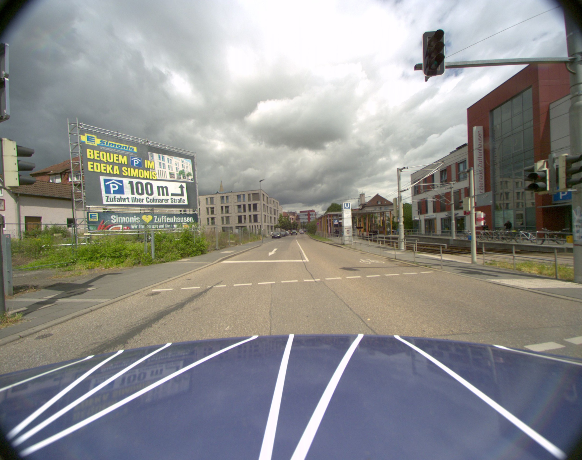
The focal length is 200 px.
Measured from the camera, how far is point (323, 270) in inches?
348

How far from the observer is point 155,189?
13318 millimetres

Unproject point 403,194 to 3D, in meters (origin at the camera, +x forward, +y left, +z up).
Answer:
(14.77, -8.06, 2.70)

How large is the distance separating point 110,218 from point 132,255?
4.00 m

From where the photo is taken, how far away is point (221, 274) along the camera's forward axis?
8124 millimetres

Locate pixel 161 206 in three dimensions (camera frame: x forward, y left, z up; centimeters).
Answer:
(1359, 871, 174)

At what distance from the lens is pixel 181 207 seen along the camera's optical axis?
14536mm

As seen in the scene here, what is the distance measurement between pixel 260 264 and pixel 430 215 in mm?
37563

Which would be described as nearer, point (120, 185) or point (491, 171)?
point (120, 185)

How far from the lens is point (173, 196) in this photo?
14153 millimetres

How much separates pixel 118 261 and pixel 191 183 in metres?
7.47

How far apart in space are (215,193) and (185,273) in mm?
64023

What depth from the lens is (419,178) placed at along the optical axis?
3993 cm

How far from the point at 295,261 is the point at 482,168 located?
2691 cm

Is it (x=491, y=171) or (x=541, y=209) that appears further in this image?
(x=491, y=171)

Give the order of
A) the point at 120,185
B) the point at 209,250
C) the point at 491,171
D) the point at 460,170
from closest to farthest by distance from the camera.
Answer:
the point at 120,185, the point at 209,250, the point at 491,171, the point at 460,170

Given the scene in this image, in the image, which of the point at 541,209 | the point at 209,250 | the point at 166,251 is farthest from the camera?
the point at 541,209

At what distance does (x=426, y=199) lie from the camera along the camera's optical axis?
37777 millimetres

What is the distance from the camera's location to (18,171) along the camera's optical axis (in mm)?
3686

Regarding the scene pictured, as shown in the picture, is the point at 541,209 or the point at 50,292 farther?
the point at 541,209

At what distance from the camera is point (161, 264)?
998cm

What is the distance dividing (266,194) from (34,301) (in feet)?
212

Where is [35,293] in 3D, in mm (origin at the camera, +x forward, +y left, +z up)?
(5907, 7419, -1759)
